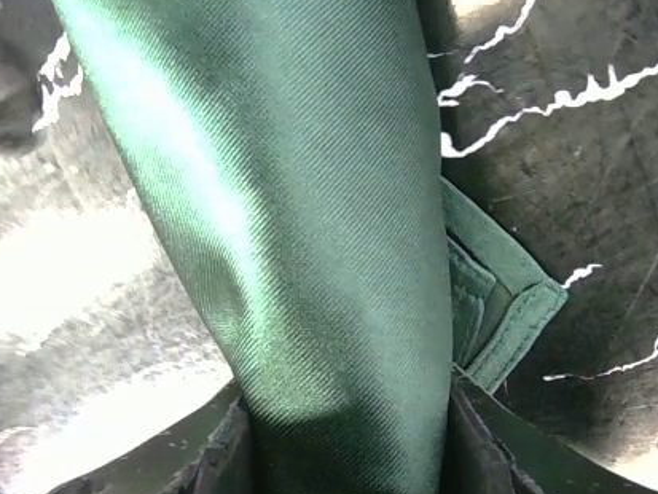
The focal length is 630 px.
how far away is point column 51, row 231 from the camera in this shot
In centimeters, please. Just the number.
19.4
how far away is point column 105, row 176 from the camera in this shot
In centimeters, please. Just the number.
18.2
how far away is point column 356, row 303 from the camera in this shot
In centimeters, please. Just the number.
10.2
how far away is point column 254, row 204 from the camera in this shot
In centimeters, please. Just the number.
10.1
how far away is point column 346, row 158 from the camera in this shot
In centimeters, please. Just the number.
10.3
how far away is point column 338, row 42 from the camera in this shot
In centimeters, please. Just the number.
10.4
